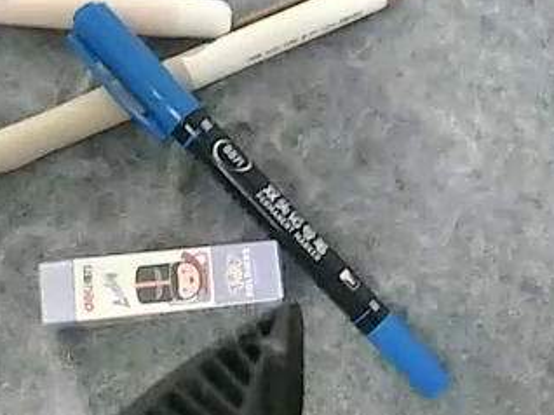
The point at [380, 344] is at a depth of 20.8cm.
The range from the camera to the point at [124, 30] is 21.6cm.
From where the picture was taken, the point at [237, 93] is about 23.5cm away.
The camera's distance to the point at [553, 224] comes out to 22.4cm.
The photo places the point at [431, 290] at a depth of 21.9cm.
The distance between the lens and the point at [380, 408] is 21.0cm.
